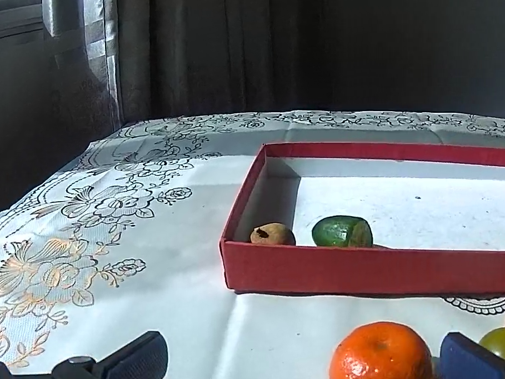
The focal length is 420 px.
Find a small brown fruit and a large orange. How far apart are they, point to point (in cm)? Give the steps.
Small brown fruit: pixel (270, 232), depth ≈ 25.5 cm
Large orange: pixel (381, 367), depth ≈ 15.5 cm
Difference in the image plane ≈ 7.4 cm
Depth difference = 25.5 - 15.5 = 10.0 cm
Straight-line distance = √(difference in the image plane² + depth difference²) = √(7.4² + 10.0²) = 12.4 cm
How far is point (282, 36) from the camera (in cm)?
110.2
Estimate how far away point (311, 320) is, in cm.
22.6
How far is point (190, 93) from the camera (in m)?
0.76
